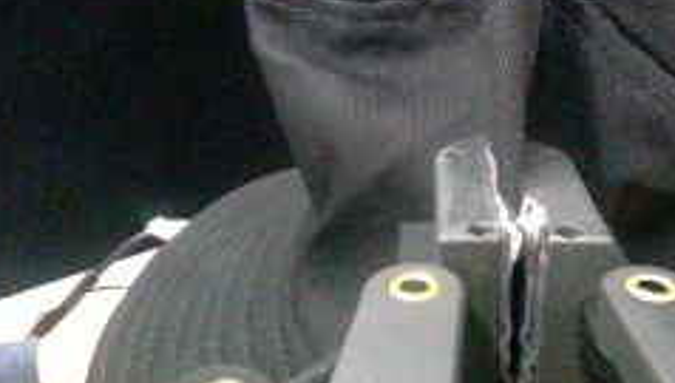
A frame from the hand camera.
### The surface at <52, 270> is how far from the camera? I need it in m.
Roughly 1.161m

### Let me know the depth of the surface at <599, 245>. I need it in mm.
Roughly 77mm

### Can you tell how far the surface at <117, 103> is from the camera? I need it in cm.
Roughly 109.4cm

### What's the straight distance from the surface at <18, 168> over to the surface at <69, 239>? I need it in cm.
Roughly 15.0cm

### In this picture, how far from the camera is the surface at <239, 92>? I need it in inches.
Roughly 45.8in

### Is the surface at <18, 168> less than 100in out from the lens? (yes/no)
Yes

